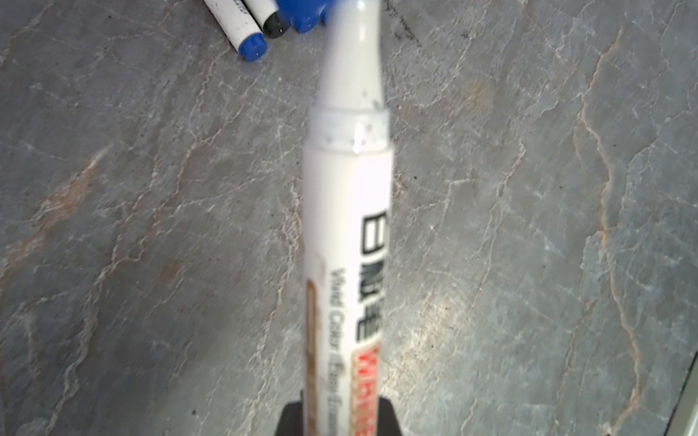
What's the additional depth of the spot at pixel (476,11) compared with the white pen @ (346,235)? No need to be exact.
18 cm
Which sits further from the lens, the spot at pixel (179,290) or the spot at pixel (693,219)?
the spot at pixel (693,219)
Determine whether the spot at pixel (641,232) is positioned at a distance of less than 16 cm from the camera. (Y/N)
N
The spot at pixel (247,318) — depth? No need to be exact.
17 cm
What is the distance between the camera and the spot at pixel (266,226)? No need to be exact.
18 cm
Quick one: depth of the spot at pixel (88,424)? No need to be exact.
15 cm
